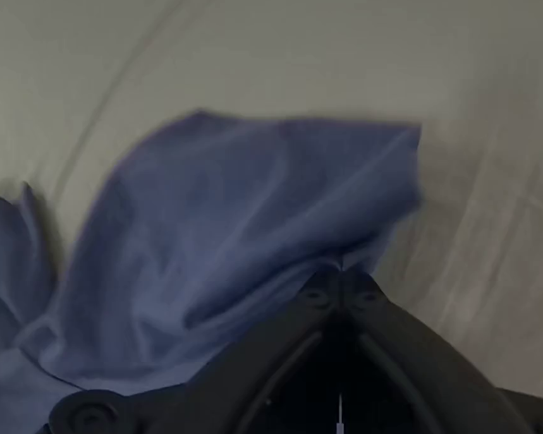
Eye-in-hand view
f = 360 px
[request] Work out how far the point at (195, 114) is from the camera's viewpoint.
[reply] Approximately 206 millimeters.
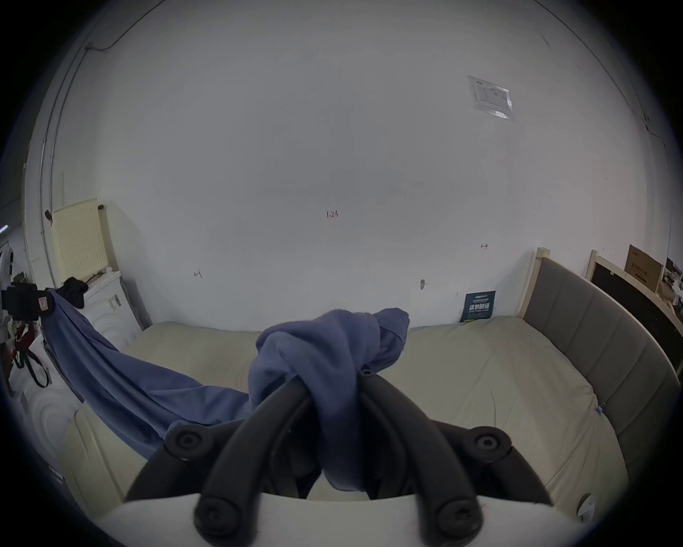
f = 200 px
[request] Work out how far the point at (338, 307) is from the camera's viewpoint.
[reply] Approximately 807 millimeters.
